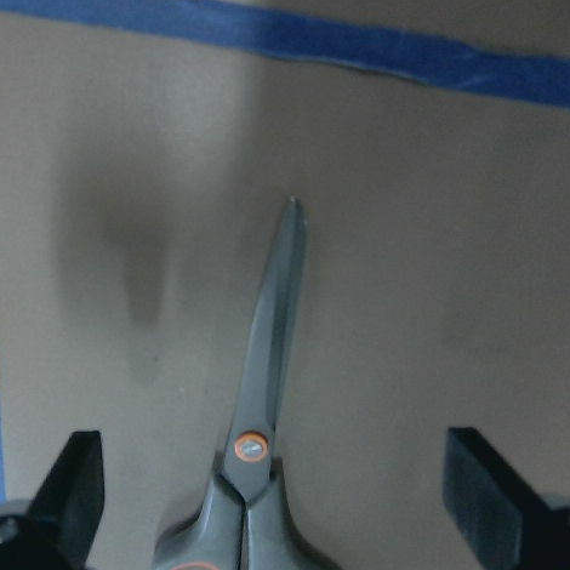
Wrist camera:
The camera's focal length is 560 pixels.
How far laterally do the gripper fingers have to travel to be aligned with the scissor handle at (207, 546), in centimetres? Use a full sentence.
=> Measured left/right from the fingertips, the scissor handle at (207, 546) sits 1.9 cm left.
up/down in my cam frame to face the scissor handle at (207, 546)
Use a full sentence.
=> The gripper, to aim squarely at the scissor handle at (207, 546), must move in the image down.
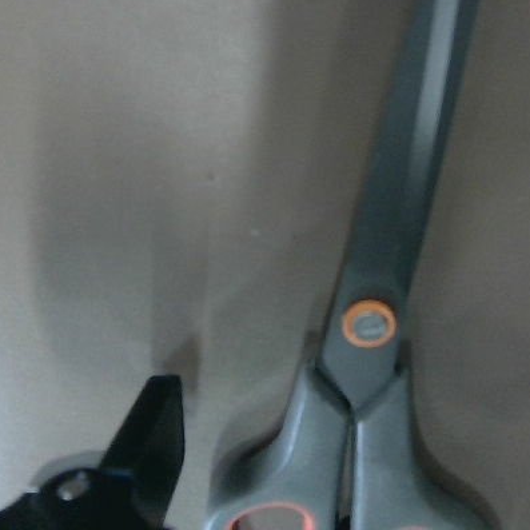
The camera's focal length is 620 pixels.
How far laterally do the gripper fingers have to travel to be aligned with the scissor handle at (293, 475), in centimetres? Use a full sentence.
=> Measured left/right from the fingertips, the scissor handle at (293, 475) sits 1.8 cm left.
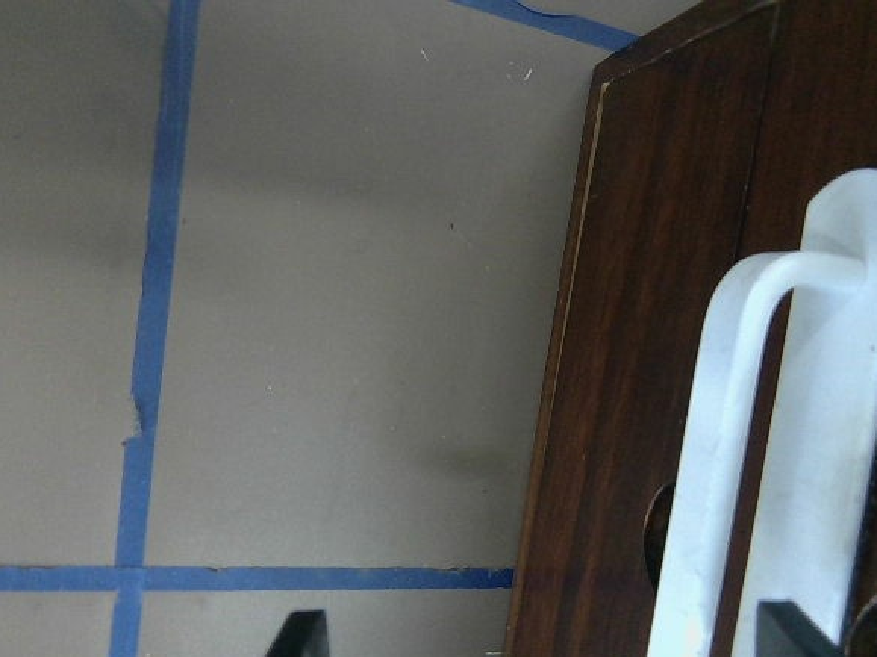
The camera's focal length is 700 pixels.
How far laterally do the gripper fingers have to travel to be aligned with the handle at (850, 265), in centimetres? Use a full sentence.
=> Measured left/right from the fingertips, the handle at (850, 265) sits 7.0 cm right.
